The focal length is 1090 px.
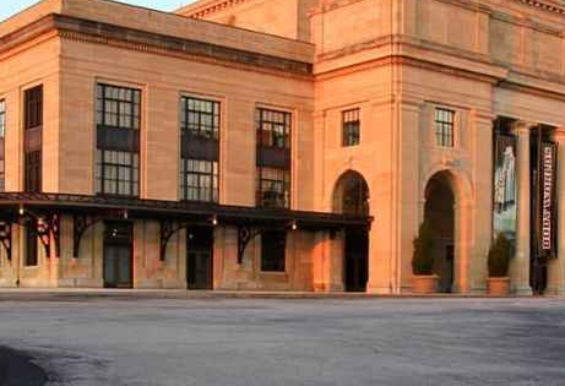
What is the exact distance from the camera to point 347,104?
6037 centimetres

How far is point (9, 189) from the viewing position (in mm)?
57665

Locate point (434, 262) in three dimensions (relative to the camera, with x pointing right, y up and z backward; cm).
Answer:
(798, -367, -5706)

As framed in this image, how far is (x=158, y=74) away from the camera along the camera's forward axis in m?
56.1

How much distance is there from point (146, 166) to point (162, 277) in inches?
225

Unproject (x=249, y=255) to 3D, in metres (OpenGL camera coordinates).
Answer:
(-1.76, -3.34, -58.58)

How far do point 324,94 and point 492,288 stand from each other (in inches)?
567

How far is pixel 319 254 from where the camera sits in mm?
61001

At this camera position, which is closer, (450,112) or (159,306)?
(159,306)

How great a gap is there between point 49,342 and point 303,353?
14.7 feet

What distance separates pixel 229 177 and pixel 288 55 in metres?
8.00

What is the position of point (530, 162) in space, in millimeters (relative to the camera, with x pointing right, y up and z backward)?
(15002, 1847, -65402)

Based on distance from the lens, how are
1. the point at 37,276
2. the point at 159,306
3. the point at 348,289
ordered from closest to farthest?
the point at 159,306
the point at 37,276
the point at 348,289

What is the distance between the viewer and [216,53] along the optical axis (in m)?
57.8

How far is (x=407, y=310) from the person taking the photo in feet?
112

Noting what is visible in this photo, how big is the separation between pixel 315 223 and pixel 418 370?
43.0 m

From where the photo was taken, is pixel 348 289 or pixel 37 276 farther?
pixel 348 289

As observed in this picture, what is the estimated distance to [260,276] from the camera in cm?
5889

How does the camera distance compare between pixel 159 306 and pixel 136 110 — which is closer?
pixel 159 306

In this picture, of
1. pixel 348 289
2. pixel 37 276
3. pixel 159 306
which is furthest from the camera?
pixel 348 289

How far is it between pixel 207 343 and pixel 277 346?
1203 millimetres

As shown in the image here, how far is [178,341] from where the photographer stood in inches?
760

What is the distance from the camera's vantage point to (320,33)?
62.6 m
